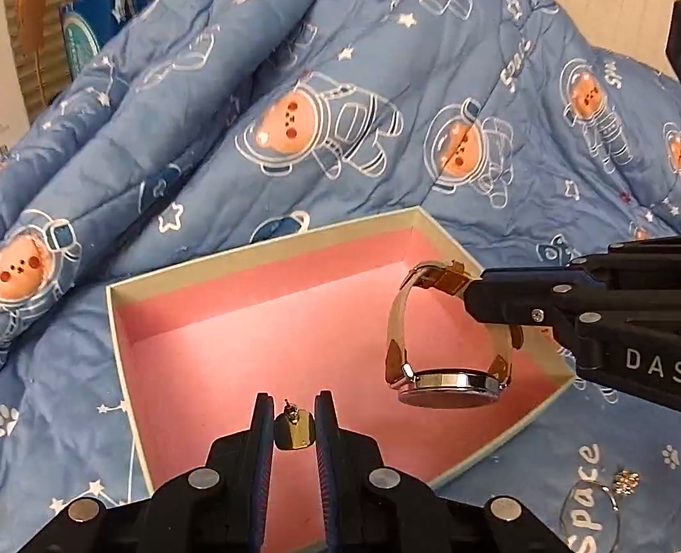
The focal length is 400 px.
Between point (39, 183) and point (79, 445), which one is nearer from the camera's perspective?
point (79, 445)

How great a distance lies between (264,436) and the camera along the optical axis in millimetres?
90

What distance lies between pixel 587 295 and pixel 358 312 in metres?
0.16

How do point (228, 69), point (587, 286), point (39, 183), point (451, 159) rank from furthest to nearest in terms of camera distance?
point (451, 159) > point (228, 69) > point (39, 183) > point (587, 286)

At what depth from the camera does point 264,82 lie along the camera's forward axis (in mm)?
317

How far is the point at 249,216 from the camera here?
26.7 centimetres

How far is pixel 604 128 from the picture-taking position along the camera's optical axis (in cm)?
35.3

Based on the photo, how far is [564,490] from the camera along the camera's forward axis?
173 millimetres

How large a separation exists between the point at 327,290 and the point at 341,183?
0.08 m

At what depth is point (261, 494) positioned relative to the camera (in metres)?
0.07

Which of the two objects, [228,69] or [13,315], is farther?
[228,69]

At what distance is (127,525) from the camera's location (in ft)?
0.19

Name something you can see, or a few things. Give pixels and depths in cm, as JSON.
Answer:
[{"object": "blue astronaut-bear quilt", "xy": [182, 139], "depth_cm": 23.4}, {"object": "gold earring", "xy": [293, 432], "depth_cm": 12.4}, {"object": "pink box", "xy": [271, 253], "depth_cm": 21.9}]

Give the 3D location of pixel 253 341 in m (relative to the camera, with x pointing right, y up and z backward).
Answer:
(-0.050, -0.037, -0.222)

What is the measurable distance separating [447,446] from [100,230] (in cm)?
23.4

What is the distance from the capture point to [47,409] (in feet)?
0.52

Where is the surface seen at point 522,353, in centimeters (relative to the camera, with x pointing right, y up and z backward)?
(10.5, -4.2, -20.6)

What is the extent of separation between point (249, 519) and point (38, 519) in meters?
0.15
